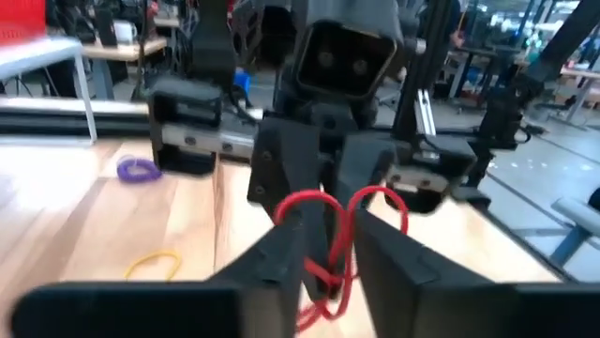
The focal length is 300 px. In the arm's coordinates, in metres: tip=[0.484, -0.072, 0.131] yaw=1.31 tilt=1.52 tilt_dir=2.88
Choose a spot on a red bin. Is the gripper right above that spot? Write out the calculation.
Red bin: at (32, 19)
Spot straight below the gripper: (324, 269)
Gap right in the image: about -0.320 m
Gap up in the image: about 0.281 m
Image right, in the arm's axes = (cos(yaw), sin(yaw)) = (cos(1.31), sin(1.31)) = (0.258, 0.966)
Image up, in the arm's axes = (-sin(yaw), cos(yaw)) = (-0.966, 0.258)
Move = gap right * image right + gap up * image up = -0.320 * (0.258, 0.966) + 0.281 * (-0.966, 0.258) = (-0.354, -0.237) m
Goal = tip + move = (0.484, -0.072) + (-0.354, -0.237) = (0.130, -0.309) m
Length of the move = sqrt((-0.354)^2 + (-0.237)^2) = 0.426 m
Lined up (within 0.02 m)? 0.426 >= 0.02, so no
